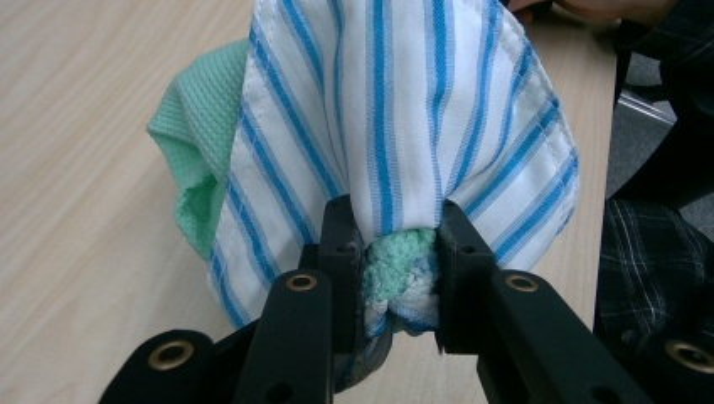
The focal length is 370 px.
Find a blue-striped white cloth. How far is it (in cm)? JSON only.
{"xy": [403, 115], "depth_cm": 8.7}
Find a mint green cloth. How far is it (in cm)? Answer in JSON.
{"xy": [206, 128], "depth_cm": 13.3}
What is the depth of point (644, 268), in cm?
29.8
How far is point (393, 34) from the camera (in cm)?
8.7
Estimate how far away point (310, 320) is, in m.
0.061
